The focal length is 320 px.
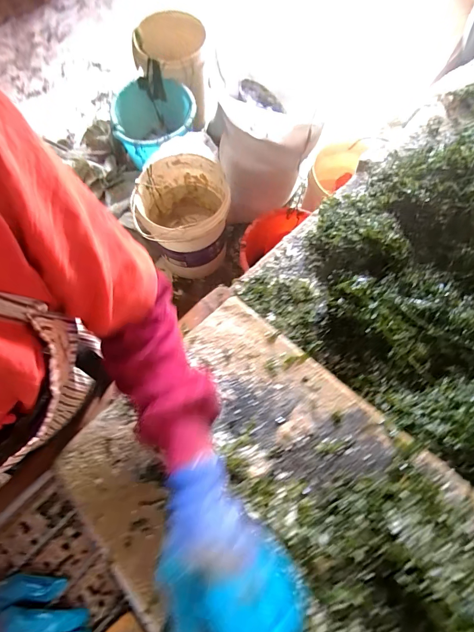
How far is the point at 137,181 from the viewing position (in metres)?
1.16

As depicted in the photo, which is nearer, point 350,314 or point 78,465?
point 78,465

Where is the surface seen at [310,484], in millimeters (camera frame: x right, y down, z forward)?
(89, 207, 383)

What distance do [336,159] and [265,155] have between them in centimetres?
43.9

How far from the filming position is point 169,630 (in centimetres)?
32.6

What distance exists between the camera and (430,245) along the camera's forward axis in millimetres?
630

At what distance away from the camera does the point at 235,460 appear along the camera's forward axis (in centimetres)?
40.1

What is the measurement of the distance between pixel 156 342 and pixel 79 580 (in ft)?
1.13

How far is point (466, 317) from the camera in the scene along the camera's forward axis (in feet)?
1.76

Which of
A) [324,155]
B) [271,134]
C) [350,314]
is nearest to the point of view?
[350,314]

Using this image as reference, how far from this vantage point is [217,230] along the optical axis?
3.799ft

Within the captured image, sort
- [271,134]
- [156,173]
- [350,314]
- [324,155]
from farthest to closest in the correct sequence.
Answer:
1. [324,155]
2. [156,173]
3. [271,134]
4. [350,314]

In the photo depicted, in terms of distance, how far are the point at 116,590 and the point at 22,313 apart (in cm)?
38.7

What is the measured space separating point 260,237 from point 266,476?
3.041 feet

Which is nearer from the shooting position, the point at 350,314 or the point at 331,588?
the point at 331,588

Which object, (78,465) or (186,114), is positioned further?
(186,114)

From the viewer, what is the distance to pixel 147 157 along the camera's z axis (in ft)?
4.62

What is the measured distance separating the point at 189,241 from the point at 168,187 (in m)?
0.32

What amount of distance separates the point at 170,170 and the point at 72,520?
1155 mm

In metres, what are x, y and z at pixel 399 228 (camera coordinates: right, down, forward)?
(0.297, -0.158, 0.613)

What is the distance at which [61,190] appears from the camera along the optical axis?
215mm

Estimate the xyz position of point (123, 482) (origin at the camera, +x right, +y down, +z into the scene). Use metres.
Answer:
(-0.150, 0.219, 0.405)

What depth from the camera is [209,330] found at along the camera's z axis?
19.41 inches
